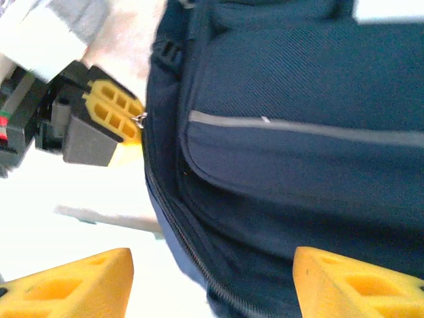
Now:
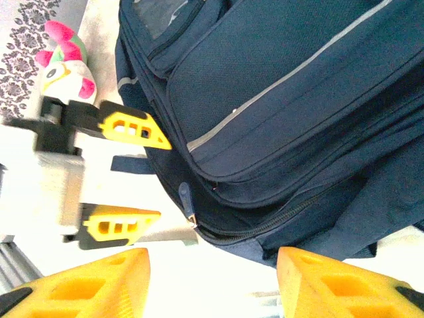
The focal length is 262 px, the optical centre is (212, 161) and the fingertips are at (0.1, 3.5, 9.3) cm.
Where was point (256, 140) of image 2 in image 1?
[264, 164]
